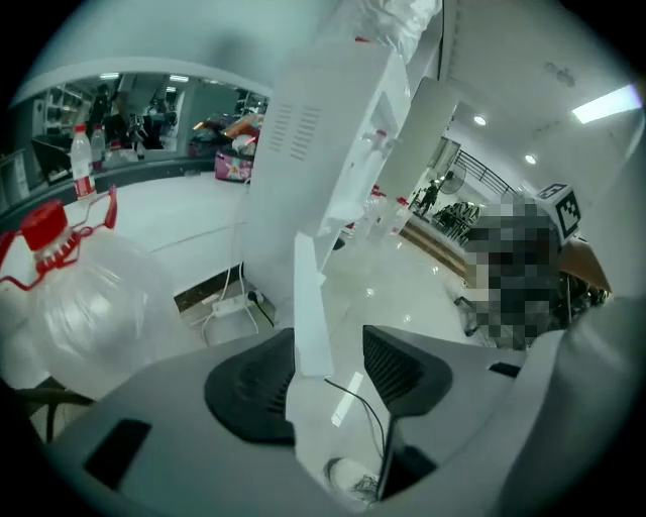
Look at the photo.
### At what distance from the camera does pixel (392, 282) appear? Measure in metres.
~1.059m

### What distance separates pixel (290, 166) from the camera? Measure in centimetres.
~31.4cm

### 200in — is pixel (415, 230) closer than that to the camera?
yes

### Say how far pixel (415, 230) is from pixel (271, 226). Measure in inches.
~94.6in

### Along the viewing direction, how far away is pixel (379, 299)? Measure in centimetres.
~86.8cm

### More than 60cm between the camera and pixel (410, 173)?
yes

